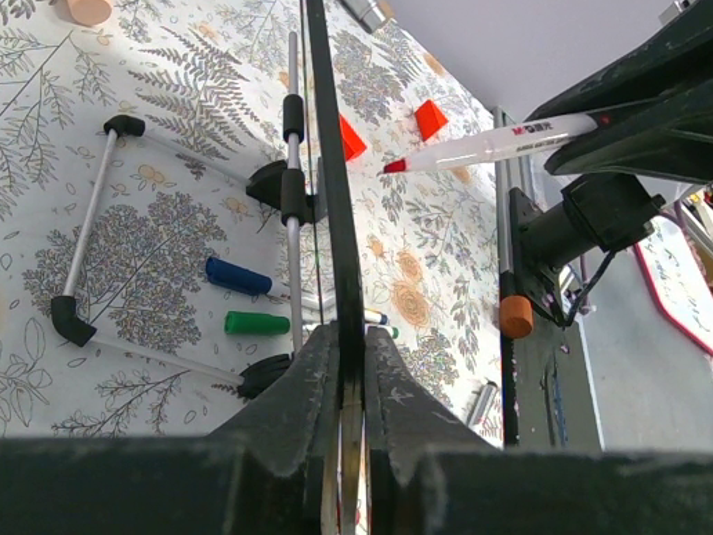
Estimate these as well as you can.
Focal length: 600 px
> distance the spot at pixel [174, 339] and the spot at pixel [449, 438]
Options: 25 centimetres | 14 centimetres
25 centimetres
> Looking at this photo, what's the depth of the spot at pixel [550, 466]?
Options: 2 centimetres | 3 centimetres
3 centimetres
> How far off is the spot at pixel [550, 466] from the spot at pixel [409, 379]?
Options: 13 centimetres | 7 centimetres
7 centimetres
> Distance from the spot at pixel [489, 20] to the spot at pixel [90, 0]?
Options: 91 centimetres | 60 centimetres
60 centimetres
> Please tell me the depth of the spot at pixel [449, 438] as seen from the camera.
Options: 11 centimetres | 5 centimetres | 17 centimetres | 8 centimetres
8 centimetres
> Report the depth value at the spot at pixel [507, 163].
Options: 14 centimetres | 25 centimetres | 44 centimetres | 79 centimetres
79 centimetres
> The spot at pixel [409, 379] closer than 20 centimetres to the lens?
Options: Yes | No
Yes
